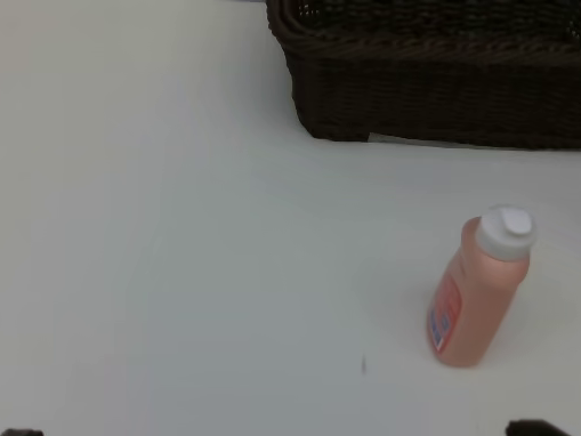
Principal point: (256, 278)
[request] Suppose the camera sits at the origin with axes x right, y down, z forward. Where, in centimeters, is the pink bottle?
[reply] (11.3, -0.2, 34.2)
